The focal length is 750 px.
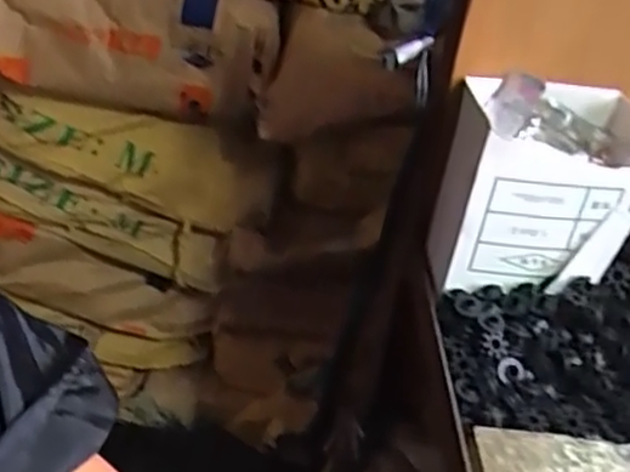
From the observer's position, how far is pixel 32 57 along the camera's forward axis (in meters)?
0.988

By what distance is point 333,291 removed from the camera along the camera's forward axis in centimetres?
123.5

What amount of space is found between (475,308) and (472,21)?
13.29 inches

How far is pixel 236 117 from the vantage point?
104.3 cm

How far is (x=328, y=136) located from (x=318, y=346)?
433 mm

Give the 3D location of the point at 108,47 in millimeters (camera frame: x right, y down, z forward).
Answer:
(-284, -259, 1011)

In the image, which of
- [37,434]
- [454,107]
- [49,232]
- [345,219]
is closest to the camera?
[37,434]

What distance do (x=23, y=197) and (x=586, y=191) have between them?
0.927 metres

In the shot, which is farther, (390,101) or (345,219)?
(345,219)

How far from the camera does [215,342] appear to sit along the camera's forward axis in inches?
53.65

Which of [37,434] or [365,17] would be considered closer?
[37,434]

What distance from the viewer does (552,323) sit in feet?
1.818

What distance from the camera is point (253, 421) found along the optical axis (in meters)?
1.347

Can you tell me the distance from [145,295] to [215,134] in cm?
39.8

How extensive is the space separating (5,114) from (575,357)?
904mm

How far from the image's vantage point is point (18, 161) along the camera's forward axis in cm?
115.0

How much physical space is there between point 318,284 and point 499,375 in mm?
723

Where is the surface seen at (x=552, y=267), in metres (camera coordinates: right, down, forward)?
(0.178, 0.023, 0.582)

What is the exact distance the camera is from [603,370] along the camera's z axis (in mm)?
528

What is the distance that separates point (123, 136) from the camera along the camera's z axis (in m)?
1.089

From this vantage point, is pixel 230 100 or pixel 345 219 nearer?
pixel 230 100

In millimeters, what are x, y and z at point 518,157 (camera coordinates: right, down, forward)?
(140, -55, 531)

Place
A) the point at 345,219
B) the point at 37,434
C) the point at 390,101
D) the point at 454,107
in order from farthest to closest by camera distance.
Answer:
the point at 345,219, the point at 390,101, the point at 454,107, the point at 37,434
